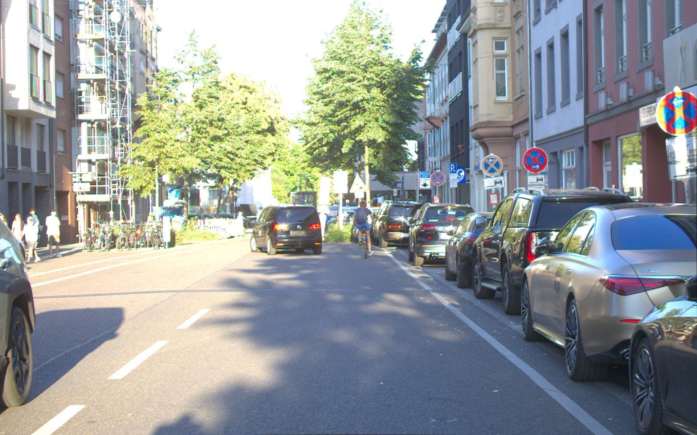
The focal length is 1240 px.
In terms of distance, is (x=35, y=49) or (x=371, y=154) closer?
(x=35, y=49)

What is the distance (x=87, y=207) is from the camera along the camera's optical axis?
6496 cm

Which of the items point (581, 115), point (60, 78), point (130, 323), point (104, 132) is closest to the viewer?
point (130, 323)

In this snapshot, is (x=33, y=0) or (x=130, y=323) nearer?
(x=130, y=323)

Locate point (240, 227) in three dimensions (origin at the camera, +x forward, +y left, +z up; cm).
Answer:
(7093, 604, -84)

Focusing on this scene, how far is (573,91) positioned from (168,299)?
1939cm

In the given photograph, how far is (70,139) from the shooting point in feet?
198

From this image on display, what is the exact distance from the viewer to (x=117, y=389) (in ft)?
32.8

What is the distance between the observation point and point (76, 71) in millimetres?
62002

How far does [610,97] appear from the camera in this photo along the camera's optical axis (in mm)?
31267

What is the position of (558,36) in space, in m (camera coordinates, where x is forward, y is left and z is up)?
(38.57, -6.58, 5.46)

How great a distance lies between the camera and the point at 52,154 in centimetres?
5696

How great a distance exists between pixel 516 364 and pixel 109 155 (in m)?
52.8

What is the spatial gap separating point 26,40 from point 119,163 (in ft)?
41.6

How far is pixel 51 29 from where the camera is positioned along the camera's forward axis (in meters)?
52.7

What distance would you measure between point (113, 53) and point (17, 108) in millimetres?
15584

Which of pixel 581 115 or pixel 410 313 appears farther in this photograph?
pixel 581 115

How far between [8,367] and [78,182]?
179 feet

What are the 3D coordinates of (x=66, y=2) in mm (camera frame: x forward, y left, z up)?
(60297, 13533, 10139)

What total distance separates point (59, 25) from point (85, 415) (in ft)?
157

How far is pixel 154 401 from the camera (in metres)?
9.35

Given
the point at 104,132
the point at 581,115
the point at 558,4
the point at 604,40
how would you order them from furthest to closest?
the point at 104,132 > the point at 558,4 > the point at 581,115 > the point at 604,40

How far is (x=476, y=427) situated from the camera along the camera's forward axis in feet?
27.3
